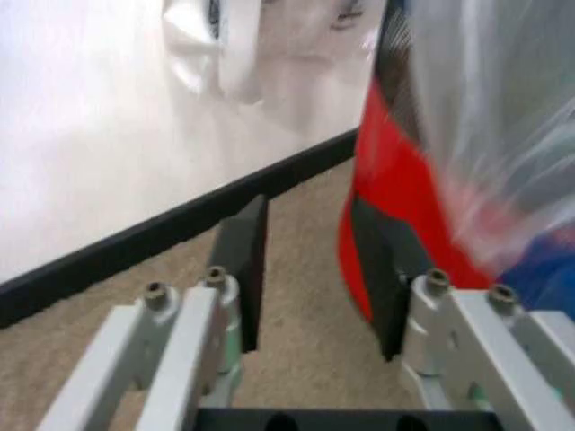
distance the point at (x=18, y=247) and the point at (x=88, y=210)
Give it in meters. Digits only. 0.07
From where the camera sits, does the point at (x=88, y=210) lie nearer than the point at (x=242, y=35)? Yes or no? no
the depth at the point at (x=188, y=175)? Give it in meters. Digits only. 0.41
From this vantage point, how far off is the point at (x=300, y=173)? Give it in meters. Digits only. 0.53
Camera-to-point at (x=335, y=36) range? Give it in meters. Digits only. 0.37
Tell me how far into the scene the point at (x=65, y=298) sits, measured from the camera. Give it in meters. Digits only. 0.38
